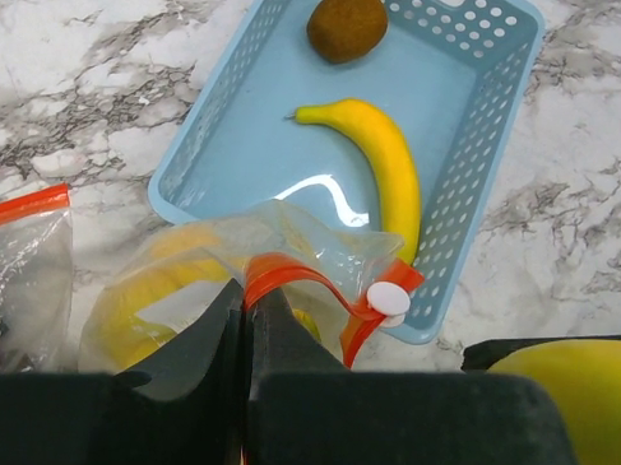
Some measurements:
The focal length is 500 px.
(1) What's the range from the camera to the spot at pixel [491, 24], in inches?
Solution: 17.2in
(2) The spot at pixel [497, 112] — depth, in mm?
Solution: 402mm
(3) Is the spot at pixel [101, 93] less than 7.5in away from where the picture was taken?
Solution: No
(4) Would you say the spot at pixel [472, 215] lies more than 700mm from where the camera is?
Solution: No
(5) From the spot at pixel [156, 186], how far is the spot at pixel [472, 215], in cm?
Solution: 21.2cm
